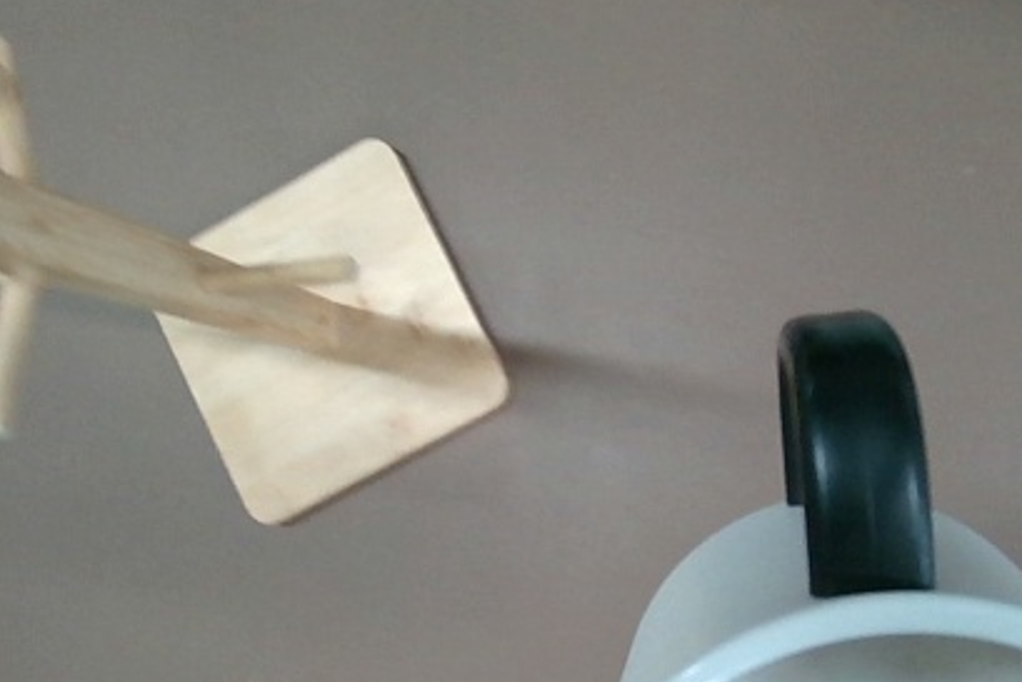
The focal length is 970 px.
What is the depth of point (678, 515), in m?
0.51
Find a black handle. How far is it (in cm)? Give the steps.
Position in the image: (848, 395)
Edge pixels: (843, 313), (865, 589)
Span in the image = √((865 - 843)² + (589 - 313)²) = 277 px
Real span ≈ 4.0 cm
Distance from the camera = focal length · real span / span in the image = 970 · 4.0 / 277 = 14.0 cm
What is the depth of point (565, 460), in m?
0.51
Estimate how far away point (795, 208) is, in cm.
49.7
